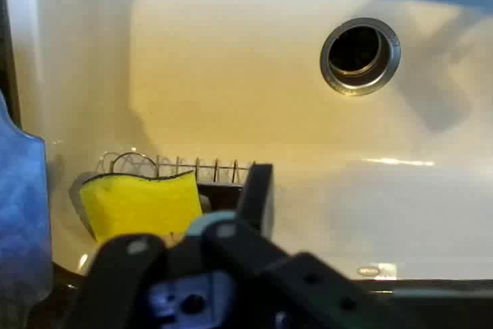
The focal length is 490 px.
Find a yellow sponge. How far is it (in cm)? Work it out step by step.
Pixel: (140, 204)
Opposite edges: (78, 209), (201, 204)
Size in the image = sqrt((201 - 78)**2 + (209 - 204)**2) = 123 px
True size ~ 13.2 cm
Distance = focal length * true size / size in the image = 490 * 13.2 / 123 = 52.6 cm
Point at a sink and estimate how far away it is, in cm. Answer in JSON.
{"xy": [348, 141], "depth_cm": 73.5}
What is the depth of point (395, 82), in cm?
70.2
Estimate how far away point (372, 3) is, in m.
0.624
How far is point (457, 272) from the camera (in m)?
0.651
